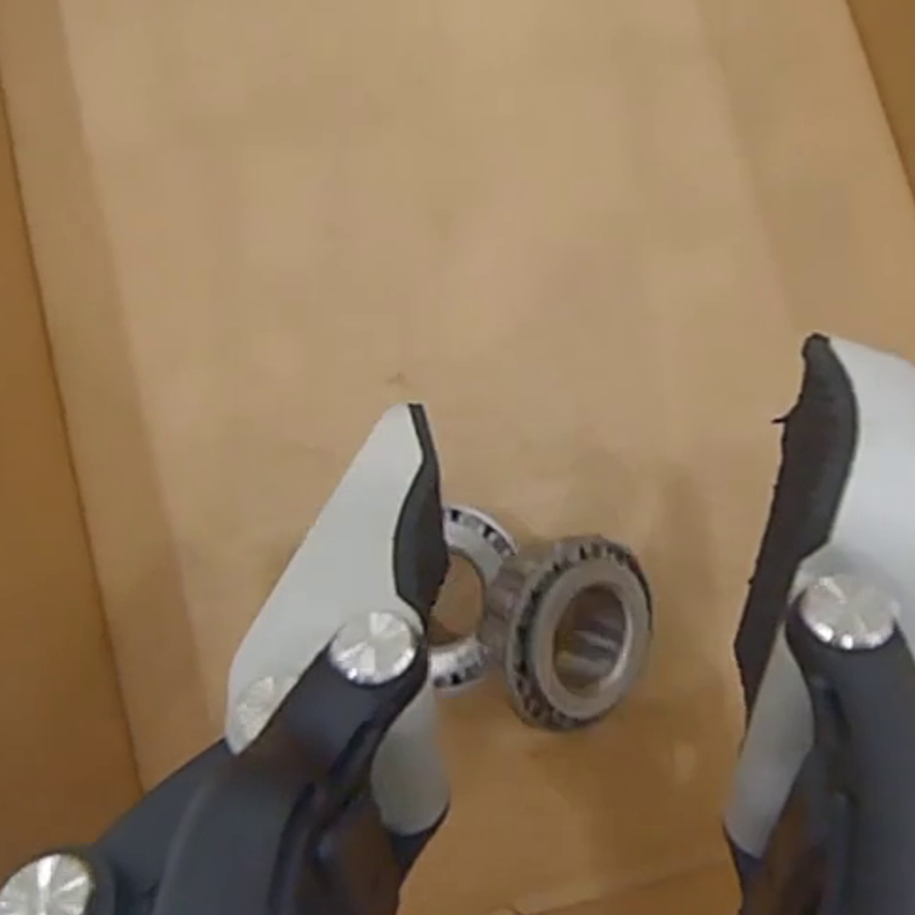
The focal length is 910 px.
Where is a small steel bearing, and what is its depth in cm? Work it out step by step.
Location: (571, 605)
Edges: (544, 549), (600, 717)
Apparent size = √((600 − 544)² + (717 − 549)²) = 177 px
Real size ≈ 3.5 cm
Distance = focal length × real size ÷ apparent size = 910 × 3.5 ÷ 177 = 18.0 cm
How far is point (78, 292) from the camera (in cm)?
20.1
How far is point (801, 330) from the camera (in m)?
0.200
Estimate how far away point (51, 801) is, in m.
0.158
